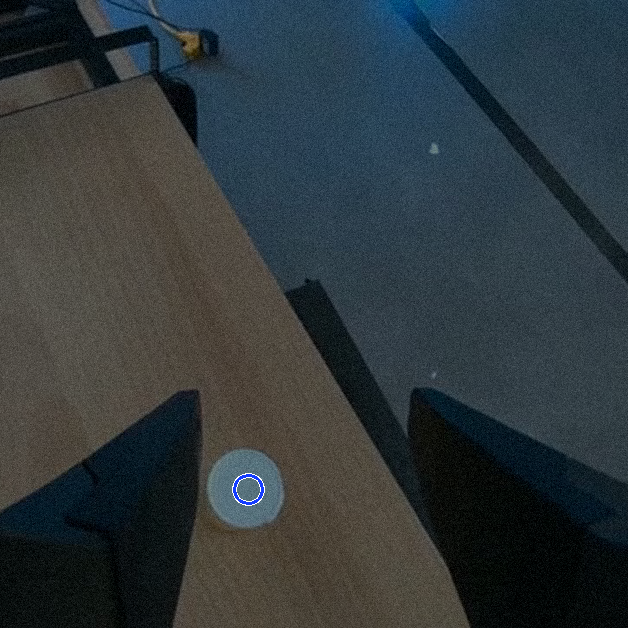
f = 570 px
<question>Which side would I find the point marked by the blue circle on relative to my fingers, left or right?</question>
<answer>left</answer>
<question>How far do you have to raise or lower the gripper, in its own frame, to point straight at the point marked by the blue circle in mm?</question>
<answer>68 down</answer>
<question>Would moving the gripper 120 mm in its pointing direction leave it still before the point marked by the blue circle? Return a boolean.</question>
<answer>False</answer>
